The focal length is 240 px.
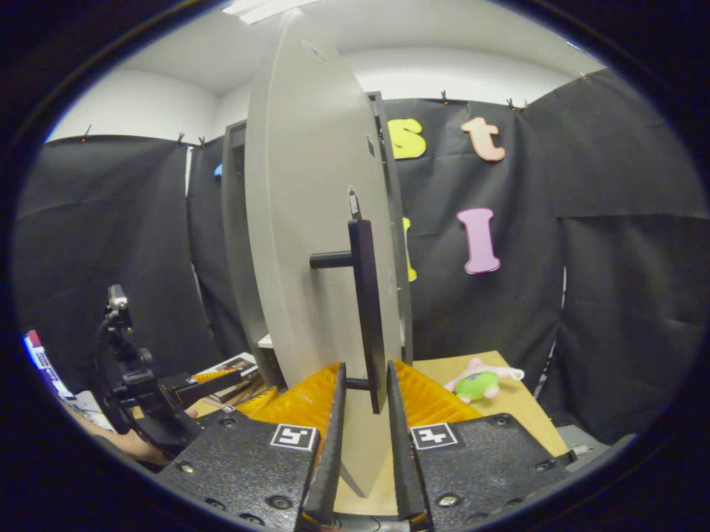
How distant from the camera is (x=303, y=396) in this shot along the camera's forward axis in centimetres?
9.3

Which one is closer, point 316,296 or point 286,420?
point 286,420

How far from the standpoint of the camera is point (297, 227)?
0.421 feet

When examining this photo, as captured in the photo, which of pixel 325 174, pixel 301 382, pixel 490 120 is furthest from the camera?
pixel 490 120

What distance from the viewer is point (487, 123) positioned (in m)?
0.654

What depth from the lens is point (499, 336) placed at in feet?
2.339

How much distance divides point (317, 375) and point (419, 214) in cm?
73.0

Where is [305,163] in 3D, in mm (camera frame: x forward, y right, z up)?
(138, -33, 75)

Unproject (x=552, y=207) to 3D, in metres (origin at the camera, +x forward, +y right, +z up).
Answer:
(0.624, 0.727, 0.252)

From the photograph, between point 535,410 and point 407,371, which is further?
point 535,410

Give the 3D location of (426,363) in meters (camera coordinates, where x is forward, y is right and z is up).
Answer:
(0.697, 0.234, -0.367)

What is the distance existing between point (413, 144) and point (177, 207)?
38.12 inches

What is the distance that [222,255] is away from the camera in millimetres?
808

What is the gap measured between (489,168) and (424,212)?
320 mm

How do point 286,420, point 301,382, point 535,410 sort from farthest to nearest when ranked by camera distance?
point 535,410, point 301,382, point 286,420

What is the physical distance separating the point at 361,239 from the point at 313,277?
0.042m

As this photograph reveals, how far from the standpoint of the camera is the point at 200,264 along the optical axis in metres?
0.837

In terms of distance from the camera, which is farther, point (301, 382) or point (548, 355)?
point (548, 355)

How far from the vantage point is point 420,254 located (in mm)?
765

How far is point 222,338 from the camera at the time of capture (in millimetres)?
876

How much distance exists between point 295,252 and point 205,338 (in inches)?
36.30

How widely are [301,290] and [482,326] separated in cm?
80.1

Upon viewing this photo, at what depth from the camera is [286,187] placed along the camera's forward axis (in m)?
0.120
